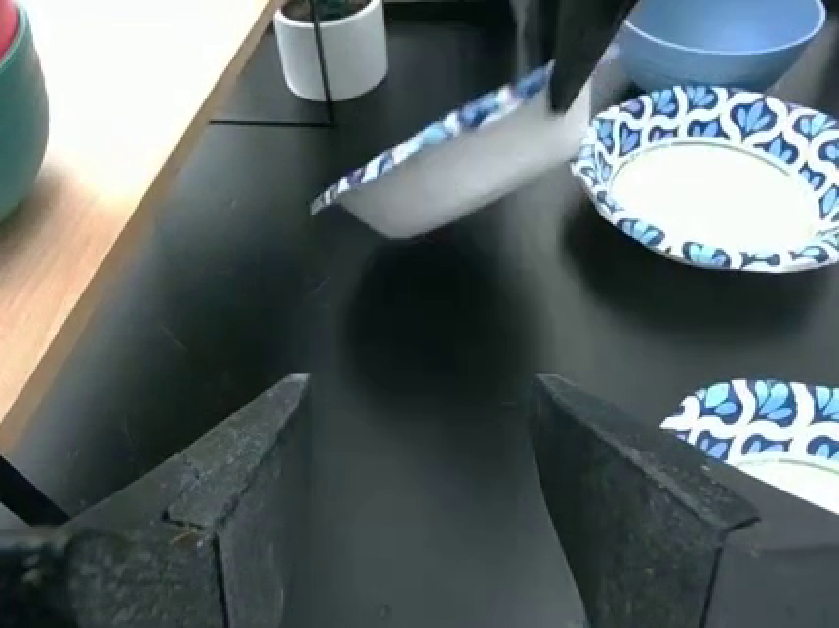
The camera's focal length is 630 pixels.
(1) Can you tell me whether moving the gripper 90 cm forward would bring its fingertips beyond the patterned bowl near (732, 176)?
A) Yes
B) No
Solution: A
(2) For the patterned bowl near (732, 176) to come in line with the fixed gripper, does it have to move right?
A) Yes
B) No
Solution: B
